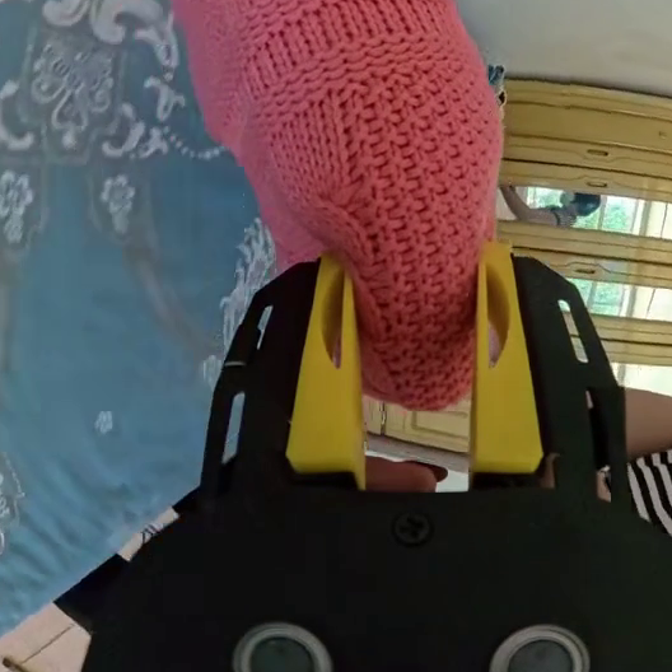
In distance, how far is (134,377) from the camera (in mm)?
279

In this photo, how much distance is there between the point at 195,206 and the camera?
11.19 inches

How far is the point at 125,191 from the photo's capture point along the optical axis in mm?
225

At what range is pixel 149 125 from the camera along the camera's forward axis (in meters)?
0.213

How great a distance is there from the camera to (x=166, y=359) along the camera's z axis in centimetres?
30.6

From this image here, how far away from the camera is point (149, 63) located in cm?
18.6
